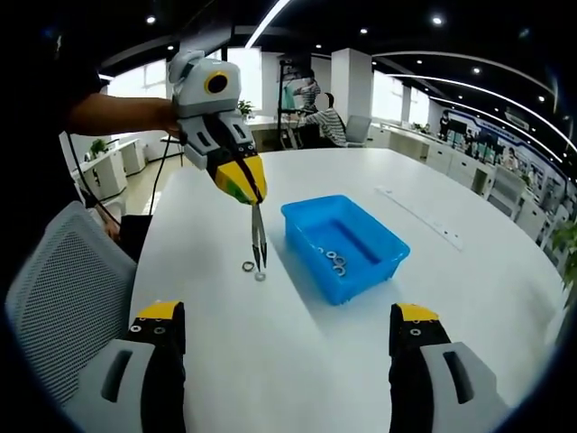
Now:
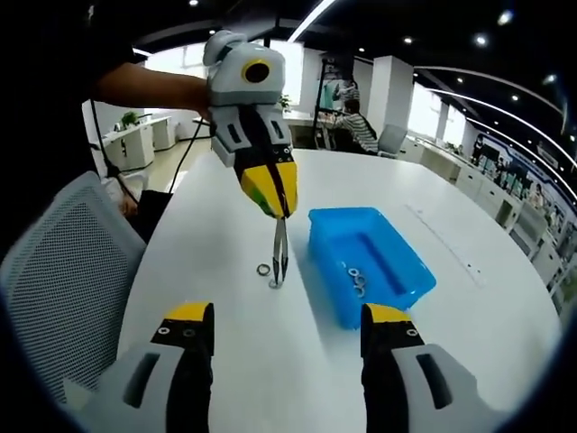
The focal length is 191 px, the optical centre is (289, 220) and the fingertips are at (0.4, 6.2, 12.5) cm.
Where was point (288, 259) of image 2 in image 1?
[266, 246]
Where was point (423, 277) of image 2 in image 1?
[397, 248]
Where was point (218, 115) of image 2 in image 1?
[187, 126]
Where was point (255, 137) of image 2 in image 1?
[222, 139]
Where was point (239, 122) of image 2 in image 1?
[205, 129]
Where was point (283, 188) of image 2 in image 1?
[253, 179]
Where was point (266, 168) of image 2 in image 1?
[235, 163]
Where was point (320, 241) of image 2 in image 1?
[296, 232]
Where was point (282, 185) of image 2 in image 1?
[252, 176]
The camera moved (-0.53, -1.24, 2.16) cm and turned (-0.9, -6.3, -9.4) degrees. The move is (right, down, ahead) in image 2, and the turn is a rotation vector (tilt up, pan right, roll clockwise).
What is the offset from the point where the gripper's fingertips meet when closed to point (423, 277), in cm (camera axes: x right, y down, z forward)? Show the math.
Same point in image 1: (397, 248)
Lens distortion: too large to triangulate
Depth: about 18.9 cm
Right of the camera: about 16.8 cm
Down from the camera: about 7.1 cm
From the fingertips = (right, down, depth) - fingertips = (16.8, 7.1, 18.9) - (0.4, 6.2, 12.5) = (16.4, 0.9, 6.4) cm
Between the fingers? no
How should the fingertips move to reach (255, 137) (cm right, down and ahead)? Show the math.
Same point in image 1: (222, 139)
Lens distortion: too large to triangulate
Depth: about 17.1 cm
Right of the camera: about -3.3 cm
Down from the camera: about -8.1 cm
From the fingertips = (right, down, depth) - fingertips = (-3.3, -8.1, 17.1) - (0.4, 6.2, 12.5) = (-3.7, -14.3, 4.6) cm
Between the fingers? no
